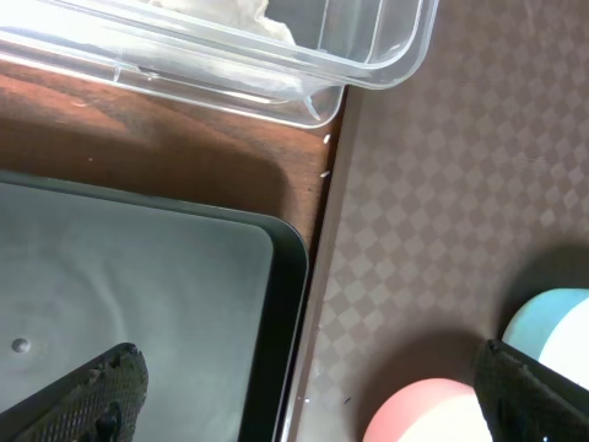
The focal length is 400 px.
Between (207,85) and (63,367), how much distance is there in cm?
17.3

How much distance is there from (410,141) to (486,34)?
3.59 inches

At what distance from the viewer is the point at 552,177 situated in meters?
0.285

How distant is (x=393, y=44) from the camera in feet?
0.470

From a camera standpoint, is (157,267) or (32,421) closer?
(32,421)

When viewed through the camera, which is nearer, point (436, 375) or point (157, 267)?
point (157, 267)

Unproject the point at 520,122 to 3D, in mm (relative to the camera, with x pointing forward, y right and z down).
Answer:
(274, 159, -70)

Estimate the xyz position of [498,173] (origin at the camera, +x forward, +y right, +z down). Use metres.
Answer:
(0.273, 0.143, -0.033)

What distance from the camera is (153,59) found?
0.690 ft

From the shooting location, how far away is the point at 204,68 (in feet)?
0.694

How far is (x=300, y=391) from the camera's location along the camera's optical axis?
0.250 meters

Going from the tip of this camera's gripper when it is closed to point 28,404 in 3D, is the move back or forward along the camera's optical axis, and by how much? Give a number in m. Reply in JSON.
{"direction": "back", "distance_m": 0.027}

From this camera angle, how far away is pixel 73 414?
72 millimetres

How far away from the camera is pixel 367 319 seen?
25.8 cm

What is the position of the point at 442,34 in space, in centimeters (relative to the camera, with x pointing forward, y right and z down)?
(25.3, 9.5, -12.0)

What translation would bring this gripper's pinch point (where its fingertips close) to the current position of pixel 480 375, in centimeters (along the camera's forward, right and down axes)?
(-0.3, 4.2, 0.2)

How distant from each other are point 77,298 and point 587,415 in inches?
8.85

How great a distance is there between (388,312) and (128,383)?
197 millimetres

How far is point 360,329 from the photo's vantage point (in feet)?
0.845

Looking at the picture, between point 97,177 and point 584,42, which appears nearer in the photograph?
point 97,177

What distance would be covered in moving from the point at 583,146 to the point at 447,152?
0.391ft

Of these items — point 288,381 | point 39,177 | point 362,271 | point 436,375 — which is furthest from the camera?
point 436,375

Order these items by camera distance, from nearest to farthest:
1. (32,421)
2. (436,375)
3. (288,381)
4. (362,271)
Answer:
1. (32,421)
2. (288,381)
3. (362,271)
4. (436,375)

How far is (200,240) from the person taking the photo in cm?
22.8

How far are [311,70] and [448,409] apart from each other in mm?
198

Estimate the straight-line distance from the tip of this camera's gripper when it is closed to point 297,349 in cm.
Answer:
13.6

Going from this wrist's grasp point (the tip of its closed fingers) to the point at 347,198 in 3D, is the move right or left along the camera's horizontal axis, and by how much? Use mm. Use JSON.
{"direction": "right", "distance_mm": 31}
